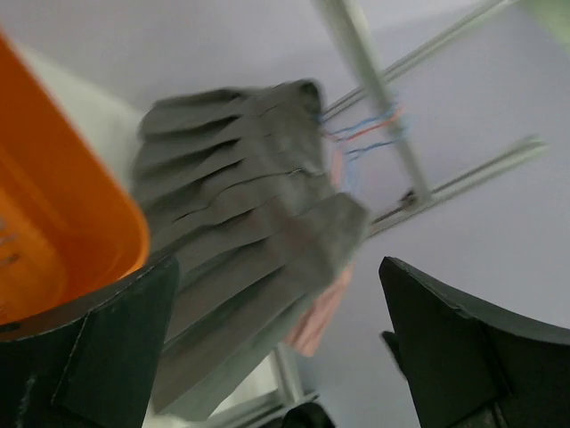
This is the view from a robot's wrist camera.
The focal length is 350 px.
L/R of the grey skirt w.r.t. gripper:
left
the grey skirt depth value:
48.7 centimetres
